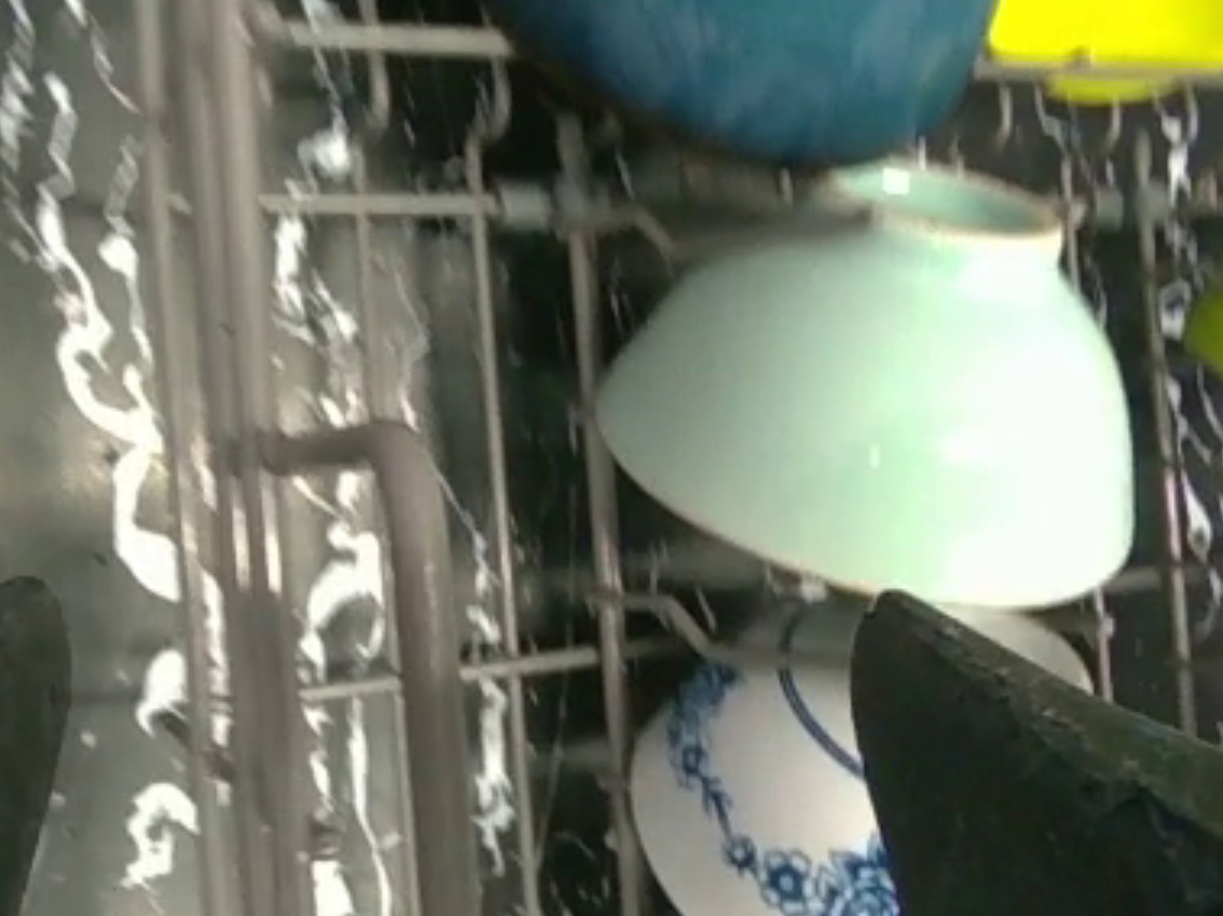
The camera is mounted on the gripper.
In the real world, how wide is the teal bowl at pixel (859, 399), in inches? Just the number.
4.1
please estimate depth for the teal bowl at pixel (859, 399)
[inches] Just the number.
10.7
